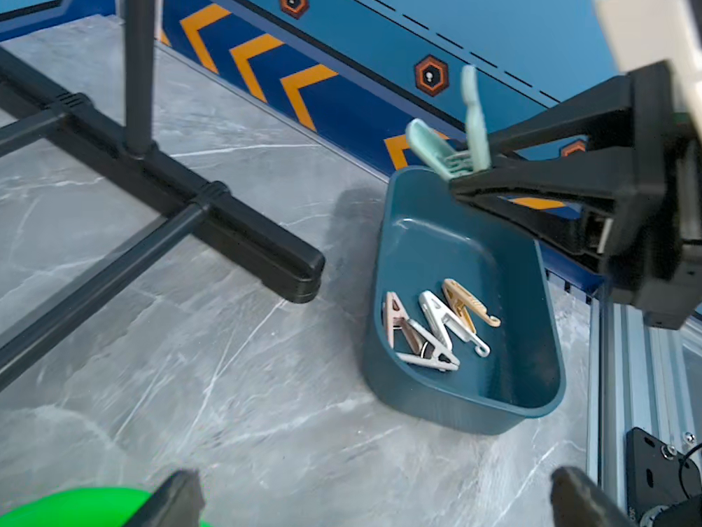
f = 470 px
Query: What's the camera's distance to the dark blue bin at (439, 239)?
Result: 536 millimeters
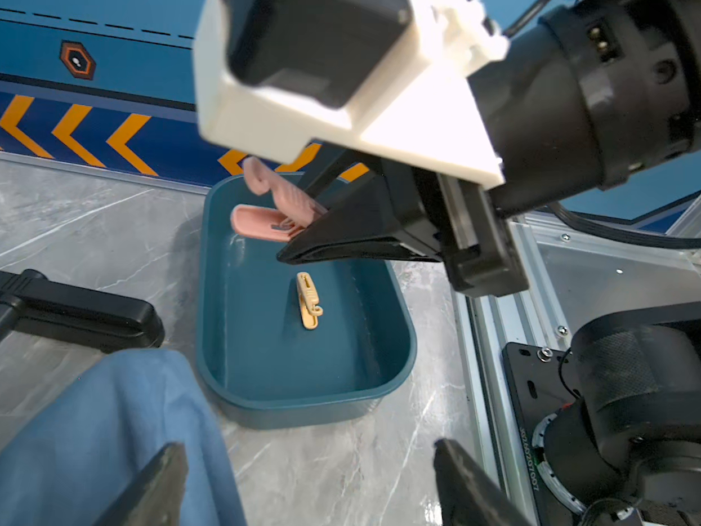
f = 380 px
Query: What's the camera's distance to the pink clothespin at (277, 223)?
Result: 175 millimeters
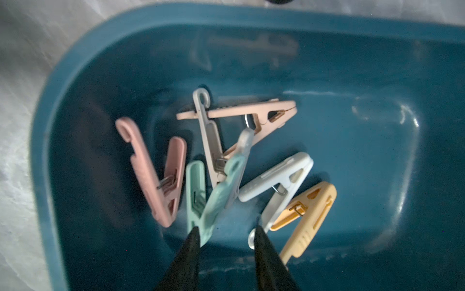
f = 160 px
Query: What's the camera's distance to the glossy teal plastic bin at (388, 111)?
Result: 132 millimeters
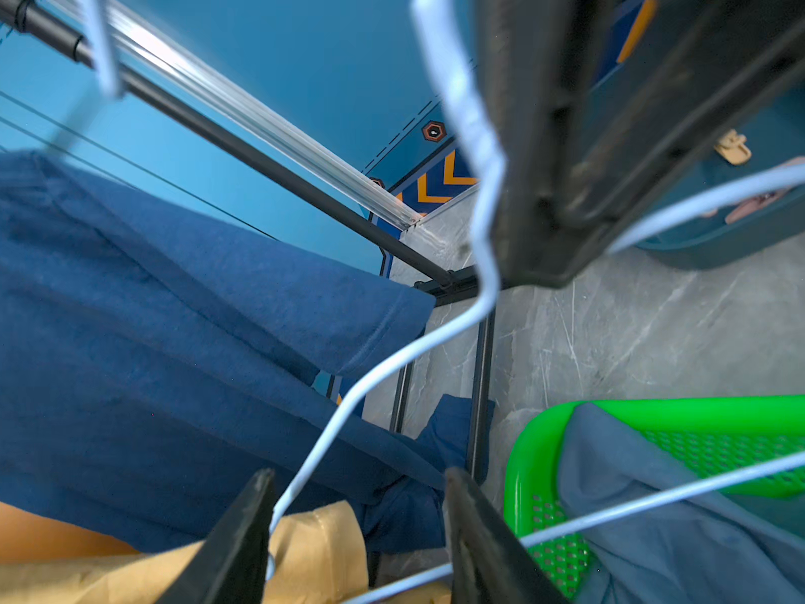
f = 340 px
Query: What's the camera's distance to the bright green perforated plastic basket at (722, 435)?
Result: 199 millimeters
